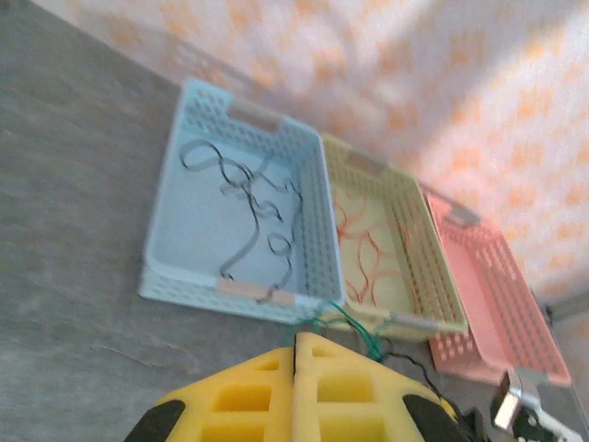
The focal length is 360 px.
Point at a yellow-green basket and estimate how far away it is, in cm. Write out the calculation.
Pixel: (387, 237)
Edges: (386, 162), (409, 339)
Span in pixels = √((409 − 386)² + (339 − 162)²) = 178 px
Real span ≈ 29.0 cm
Distance = focal length × real span ÷ span in pixels = 360 × 29.0 ÷ 178 = 58.7 cm
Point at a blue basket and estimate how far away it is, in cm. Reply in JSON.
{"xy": [203, 223], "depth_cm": 45.3}
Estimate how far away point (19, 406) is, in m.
0.274
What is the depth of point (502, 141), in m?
0.580
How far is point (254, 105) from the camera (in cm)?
50.9
